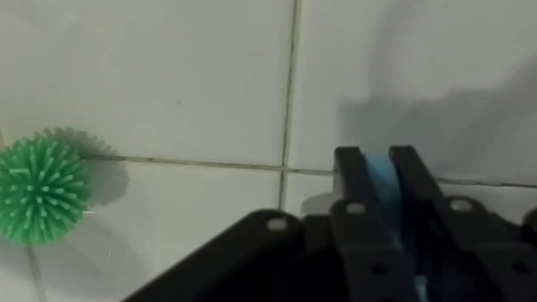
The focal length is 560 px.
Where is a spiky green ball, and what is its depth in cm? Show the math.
Pixel: (33, 187)
Edges: (6, 147), (63, 235)
Size in the image = √((63 − 6)² + (235 − 147)²) = 105 px
True size ≈ 3.8 cm
Depth = focal length × true size ÷ size in the image = 560 × 3.8 ÷ 105 = 20.3 cm
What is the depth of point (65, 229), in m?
0.20
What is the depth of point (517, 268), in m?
0.10
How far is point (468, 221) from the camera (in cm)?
12.2
